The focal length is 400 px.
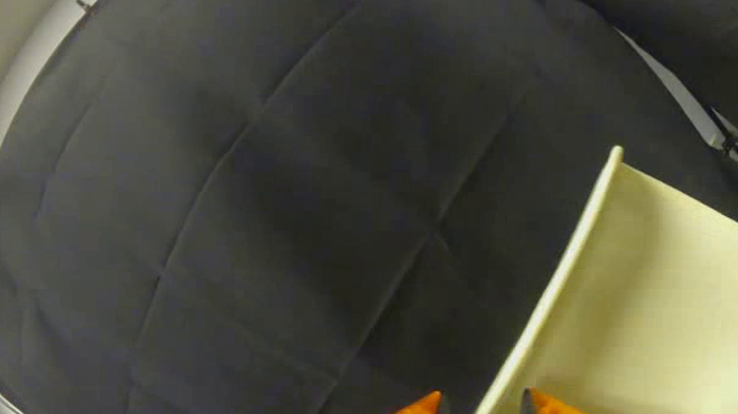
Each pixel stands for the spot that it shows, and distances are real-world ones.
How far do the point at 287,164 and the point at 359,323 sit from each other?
33.8 cm

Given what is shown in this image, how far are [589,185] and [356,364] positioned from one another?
1.871 feet

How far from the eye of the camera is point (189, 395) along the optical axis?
0.704m

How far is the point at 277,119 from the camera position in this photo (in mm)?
692

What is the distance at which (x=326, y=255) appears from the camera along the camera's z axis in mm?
680

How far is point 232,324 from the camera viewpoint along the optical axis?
690 millimetres

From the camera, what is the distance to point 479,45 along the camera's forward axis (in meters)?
0.658

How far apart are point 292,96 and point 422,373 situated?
61.9cm

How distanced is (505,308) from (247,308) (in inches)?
18.43

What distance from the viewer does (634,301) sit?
0.128 meters

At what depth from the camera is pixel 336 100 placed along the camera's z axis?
685 mm

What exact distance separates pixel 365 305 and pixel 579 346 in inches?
22.28

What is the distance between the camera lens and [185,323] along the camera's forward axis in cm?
69.7

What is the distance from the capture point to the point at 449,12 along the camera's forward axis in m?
0.664

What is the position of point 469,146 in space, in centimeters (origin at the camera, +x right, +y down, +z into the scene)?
(16.8, -12.1, 66.1)

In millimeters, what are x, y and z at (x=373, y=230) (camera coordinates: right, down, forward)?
(8, 44, 675)

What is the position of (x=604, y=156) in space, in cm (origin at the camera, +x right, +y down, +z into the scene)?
(42.5, -11.7, 63.5)

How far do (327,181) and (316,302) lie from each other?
239mm
